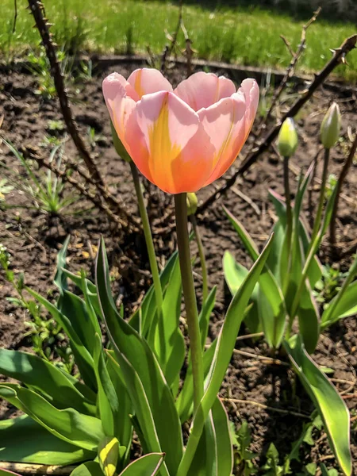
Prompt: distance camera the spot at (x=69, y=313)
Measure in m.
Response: 0.478

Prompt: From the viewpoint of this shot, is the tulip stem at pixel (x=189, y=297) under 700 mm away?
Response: Yes.

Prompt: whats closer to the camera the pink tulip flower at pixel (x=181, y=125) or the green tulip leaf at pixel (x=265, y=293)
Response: pink tulip flower

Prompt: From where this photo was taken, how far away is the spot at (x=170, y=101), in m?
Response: 0.326

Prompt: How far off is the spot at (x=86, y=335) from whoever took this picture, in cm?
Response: 47.6

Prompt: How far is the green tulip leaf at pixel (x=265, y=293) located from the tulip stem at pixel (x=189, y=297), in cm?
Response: 15.2

